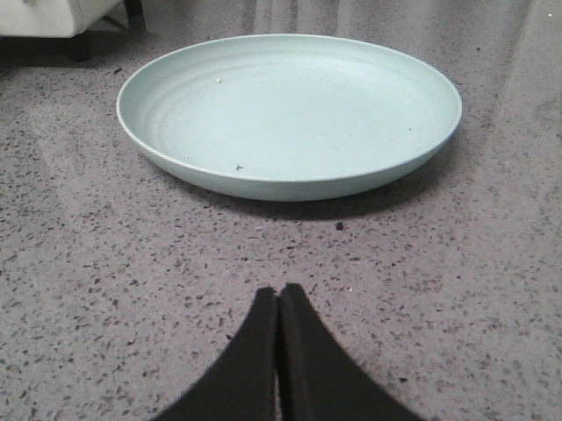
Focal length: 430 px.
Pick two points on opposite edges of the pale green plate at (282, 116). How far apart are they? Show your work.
Real size ~ 18.3 cm
Edge pixels: (118, 117), (459, 117)
Size in the image = 459 - 118 = 341 px
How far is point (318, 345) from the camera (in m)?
0.083
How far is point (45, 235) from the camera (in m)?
0.197
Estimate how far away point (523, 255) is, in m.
0.188
